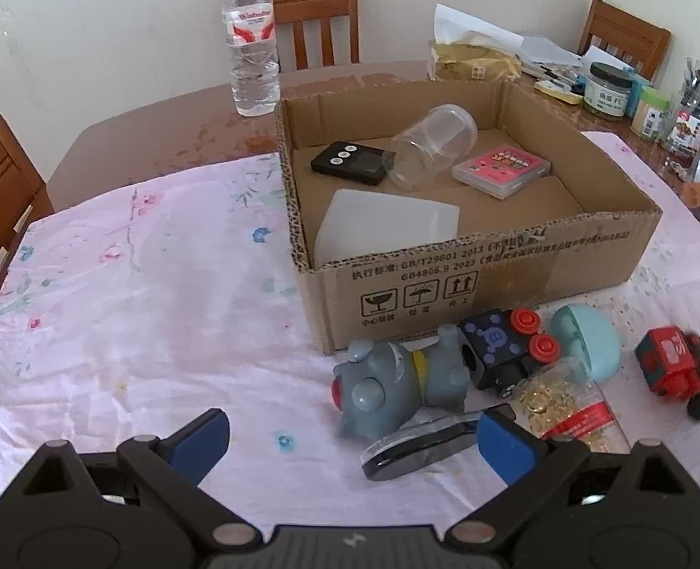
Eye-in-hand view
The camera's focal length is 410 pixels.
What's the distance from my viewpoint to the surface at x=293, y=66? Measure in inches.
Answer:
Its depth is about 44.4 in.
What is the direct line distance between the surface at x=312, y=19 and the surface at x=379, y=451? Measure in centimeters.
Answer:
roughly 121.5 cm
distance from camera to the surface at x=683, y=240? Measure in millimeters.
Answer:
It's 315 mm away.
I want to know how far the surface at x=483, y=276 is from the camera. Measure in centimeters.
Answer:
That's 22.4 cm.
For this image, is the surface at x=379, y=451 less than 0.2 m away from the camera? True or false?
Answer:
true
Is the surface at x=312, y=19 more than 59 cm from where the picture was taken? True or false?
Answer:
true
